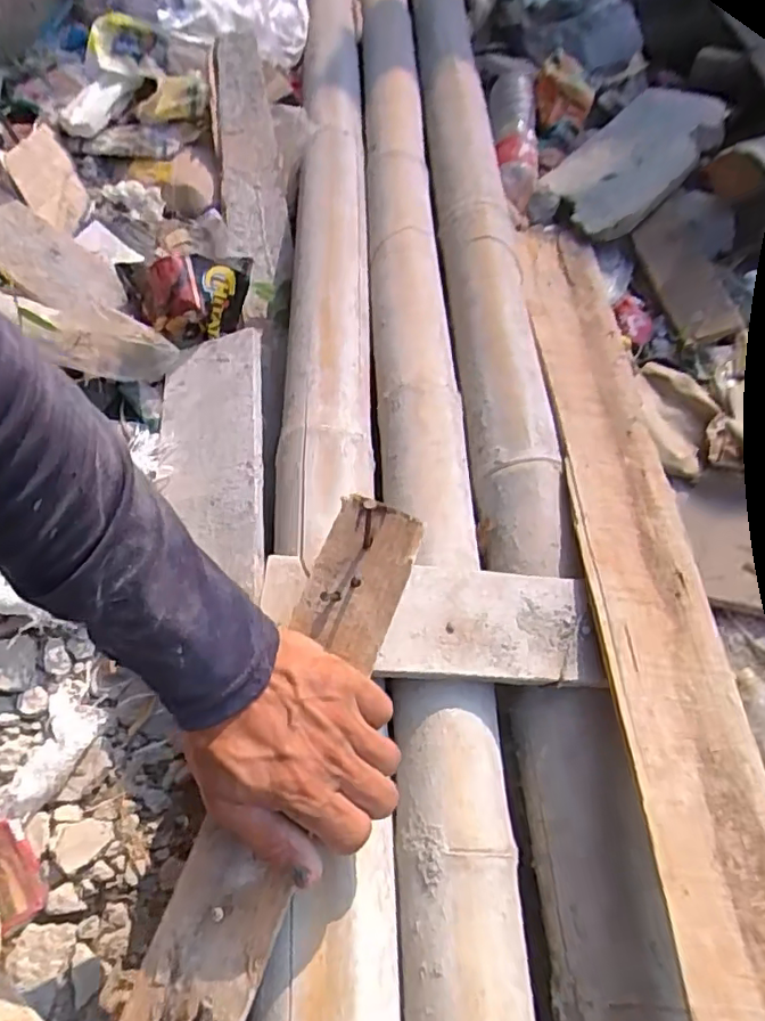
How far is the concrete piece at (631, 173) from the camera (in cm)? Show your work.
Edges: (571, 221), (717, 98)
Actual span ≈ 27.9 cm
Span in pixels = √((717 − 571)² + (221 − 98)²) = 191 px
Focal length ≈ 650 px
Distance from the camera = focal length × actual span / span in pixels = 650 × 27.9 / 191 = 94.9 cm
